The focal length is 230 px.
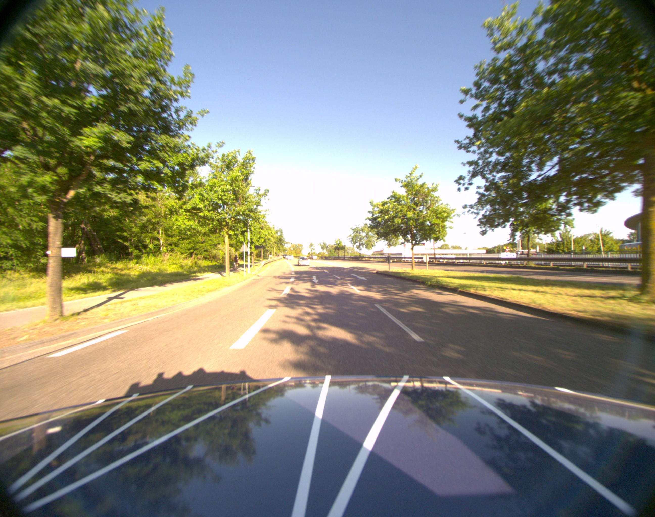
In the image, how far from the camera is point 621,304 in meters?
5.62

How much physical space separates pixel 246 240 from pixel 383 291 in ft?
65.9

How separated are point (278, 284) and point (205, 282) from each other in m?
4.75

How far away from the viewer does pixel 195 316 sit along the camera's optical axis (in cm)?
733

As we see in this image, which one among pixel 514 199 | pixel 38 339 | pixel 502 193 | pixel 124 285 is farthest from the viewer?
pixel 124 285

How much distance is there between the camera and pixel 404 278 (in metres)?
13.6

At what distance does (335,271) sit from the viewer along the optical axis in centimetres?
2190

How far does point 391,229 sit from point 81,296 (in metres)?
18.7

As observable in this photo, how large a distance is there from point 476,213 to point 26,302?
17.0 m

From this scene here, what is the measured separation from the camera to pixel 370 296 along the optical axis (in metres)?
9.16

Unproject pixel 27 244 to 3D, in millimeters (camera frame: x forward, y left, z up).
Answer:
(11183, 14645, 819)

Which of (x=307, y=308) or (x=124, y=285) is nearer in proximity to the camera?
(x=307, y=308)

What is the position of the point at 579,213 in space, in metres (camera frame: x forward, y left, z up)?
(7.48, -8.15, 1.56)

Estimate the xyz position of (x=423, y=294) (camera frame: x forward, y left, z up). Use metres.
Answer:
(8.88, -3.64, -1.31)

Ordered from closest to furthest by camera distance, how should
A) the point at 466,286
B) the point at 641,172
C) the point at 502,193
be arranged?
the point at 641,172 → the point at 502,193 → the point at 466,286

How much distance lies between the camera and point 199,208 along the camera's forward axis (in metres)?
13.1

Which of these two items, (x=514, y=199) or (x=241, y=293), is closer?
(x=514, y=199)

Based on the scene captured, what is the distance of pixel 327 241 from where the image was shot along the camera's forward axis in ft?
258

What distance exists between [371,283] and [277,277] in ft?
32.0

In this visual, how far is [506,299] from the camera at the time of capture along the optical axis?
6.72 metres

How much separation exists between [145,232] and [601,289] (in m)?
36.7

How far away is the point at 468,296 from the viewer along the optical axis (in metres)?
7.80

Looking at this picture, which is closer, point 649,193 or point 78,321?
point 649,193
